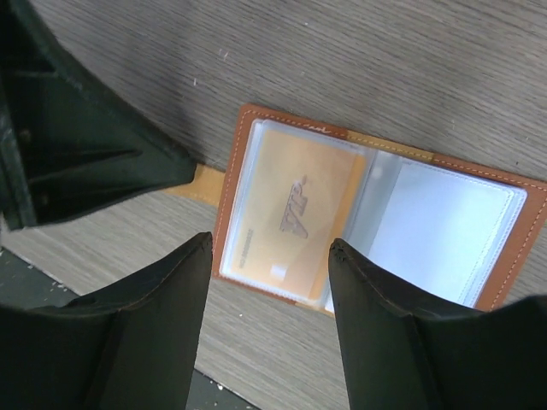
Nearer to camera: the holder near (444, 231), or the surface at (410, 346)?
The surface at (410, 346)
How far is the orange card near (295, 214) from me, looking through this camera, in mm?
181mm
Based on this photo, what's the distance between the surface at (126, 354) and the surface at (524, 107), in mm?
183mm
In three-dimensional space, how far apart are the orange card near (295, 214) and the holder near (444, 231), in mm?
76mm
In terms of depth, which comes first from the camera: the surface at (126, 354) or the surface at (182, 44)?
The surface at (126, 354)
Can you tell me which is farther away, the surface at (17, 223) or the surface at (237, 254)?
The surface at (237, 254)
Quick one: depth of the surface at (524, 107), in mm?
151mm
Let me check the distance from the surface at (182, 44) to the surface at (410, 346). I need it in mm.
182mm
